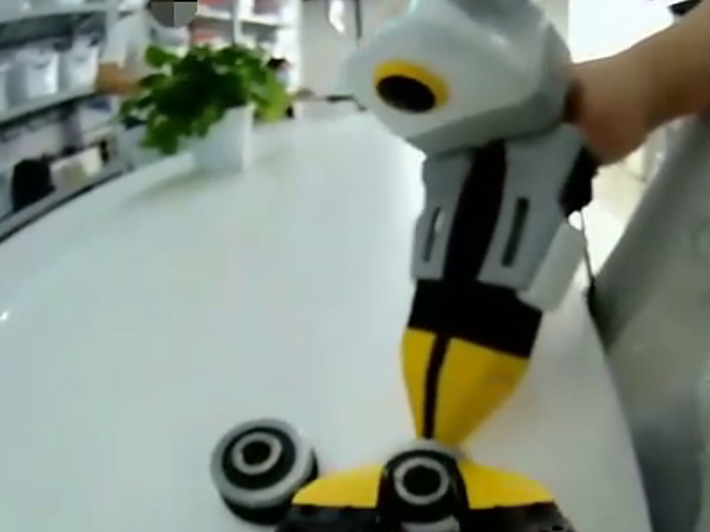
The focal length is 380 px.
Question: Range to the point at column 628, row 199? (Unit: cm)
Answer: 268.1

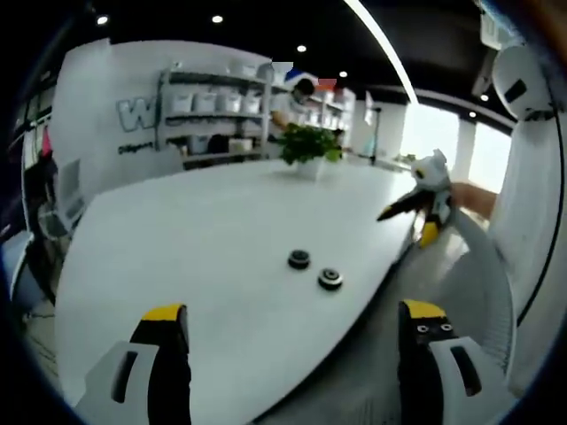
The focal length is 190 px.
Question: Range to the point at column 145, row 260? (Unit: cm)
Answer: 30.7

